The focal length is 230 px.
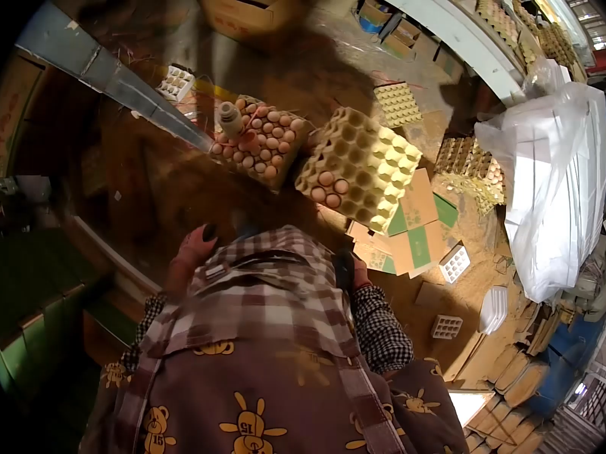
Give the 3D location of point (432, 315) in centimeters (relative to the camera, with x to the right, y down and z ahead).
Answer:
(97.8, 68.2, 148.4)

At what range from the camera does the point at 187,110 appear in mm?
1094

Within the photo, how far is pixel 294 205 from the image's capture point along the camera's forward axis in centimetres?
121.9

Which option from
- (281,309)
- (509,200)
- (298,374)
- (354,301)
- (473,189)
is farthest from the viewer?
(473,189)

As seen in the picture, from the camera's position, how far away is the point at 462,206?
1.41m

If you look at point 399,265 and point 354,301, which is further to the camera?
point 399,265

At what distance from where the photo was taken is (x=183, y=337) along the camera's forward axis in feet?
0.60

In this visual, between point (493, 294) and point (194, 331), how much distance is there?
7.532ft

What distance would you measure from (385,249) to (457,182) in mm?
790

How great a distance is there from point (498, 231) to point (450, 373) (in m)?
1.52

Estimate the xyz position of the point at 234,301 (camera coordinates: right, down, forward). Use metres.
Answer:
(-0.075, 0.081, 0.238)

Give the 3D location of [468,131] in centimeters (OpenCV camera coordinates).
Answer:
(127.1, -75.5, 135.5)

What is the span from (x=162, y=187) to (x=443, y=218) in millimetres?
1686

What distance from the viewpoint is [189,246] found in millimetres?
457

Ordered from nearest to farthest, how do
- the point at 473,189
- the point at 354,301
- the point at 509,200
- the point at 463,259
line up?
1. the point at 354,301
2. the point at 509,200
3. the point at 473,189
4. the point at 463,259

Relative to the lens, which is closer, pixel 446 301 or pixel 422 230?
pixel 422 230

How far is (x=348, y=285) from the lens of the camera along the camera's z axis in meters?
0.50

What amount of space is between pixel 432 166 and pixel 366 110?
0.57m

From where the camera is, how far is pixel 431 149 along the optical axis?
1316mm

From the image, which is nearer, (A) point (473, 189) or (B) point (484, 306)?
(A) point (473, 189)

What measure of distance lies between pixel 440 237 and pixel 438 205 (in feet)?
1.26

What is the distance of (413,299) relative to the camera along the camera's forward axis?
145.3 centimetres

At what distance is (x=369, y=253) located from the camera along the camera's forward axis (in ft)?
3.56
